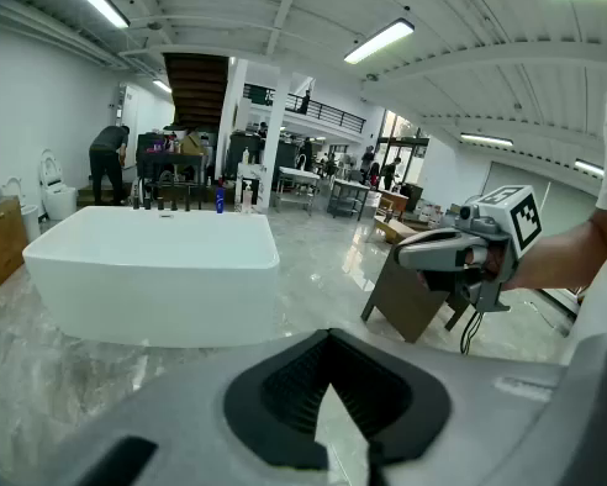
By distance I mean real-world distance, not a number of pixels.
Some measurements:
The distance of the spot at 420,157 from the spot at 289,149 is about 4.5 meters.
The spot at 360,278 lies at roughly 2.0 meters from the camera.
distance from the spot at 370,323 to the spot at 360,278 is roughly 0.7 meters
The spot at 353,72 sits 2.6 meters from the camera.
